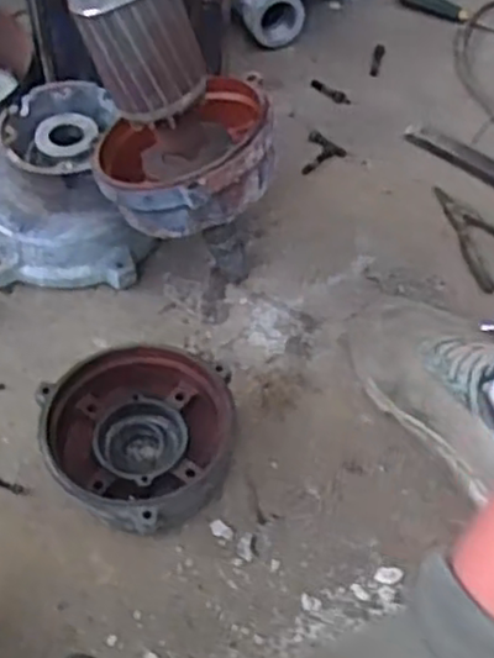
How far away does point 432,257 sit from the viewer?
0.898 m

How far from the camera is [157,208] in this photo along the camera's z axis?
731 millimetres

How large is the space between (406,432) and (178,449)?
0.199m

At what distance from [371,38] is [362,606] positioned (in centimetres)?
70.1

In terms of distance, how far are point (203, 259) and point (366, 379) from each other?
0.695ft

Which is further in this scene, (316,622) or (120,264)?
(120,264)

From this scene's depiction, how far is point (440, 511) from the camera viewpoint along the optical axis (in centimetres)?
72.9

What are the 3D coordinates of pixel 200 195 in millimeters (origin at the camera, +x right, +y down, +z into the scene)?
(-37, -105, 707)

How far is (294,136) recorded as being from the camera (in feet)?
3.258

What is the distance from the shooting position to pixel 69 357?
812mm

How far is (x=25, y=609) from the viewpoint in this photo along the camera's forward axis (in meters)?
0.667

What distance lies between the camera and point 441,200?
938 mm

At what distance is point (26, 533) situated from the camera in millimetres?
709

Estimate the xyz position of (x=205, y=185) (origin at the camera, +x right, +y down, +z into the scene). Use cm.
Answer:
(-3.4, -11.5, 72.1)

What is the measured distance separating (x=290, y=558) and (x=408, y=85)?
59.1 cm

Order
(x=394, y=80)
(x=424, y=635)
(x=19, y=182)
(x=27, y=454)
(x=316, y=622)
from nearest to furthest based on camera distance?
(x=424, y=635) → (x=316, y=622) → (x=27, y=454) → (x=19, y=182) → (x=394, y=80)

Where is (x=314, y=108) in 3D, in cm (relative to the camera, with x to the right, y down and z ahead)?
(7.5, -24.8, 102.2)

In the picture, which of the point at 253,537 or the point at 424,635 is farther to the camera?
the point at 253,537

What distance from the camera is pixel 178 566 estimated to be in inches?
27.38

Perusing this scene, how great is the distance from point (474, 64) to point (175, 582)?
0.700 m

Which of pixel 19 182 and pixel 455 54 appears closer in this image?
pixel 19 182

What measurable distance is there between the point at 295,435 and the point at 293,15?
539 millimetres

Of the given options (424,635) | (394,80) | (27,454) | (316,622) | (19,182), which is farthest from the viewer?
(394,80)
